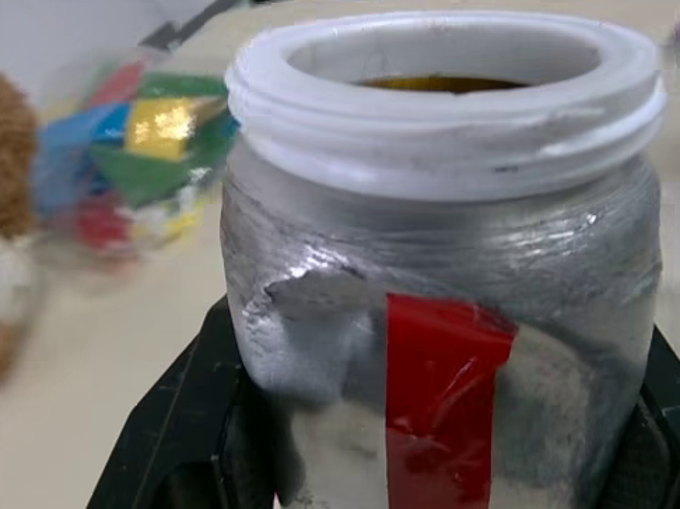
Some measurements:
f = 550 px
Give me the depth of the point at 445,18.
68 millimeters
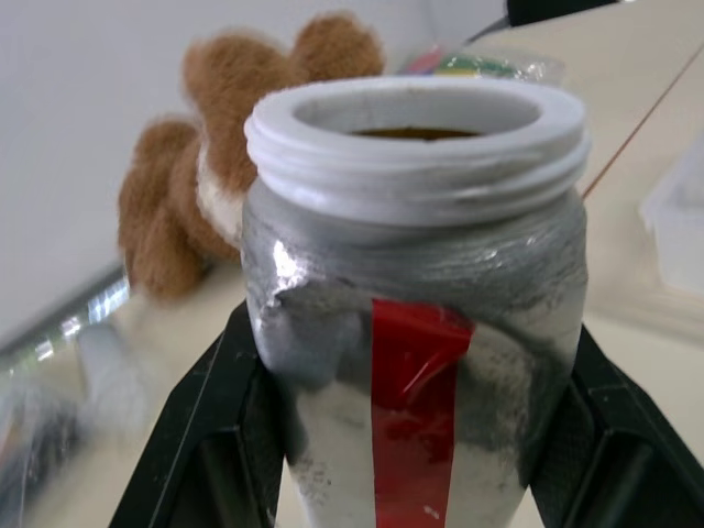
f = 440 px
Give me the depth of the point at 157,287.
319 millimeters
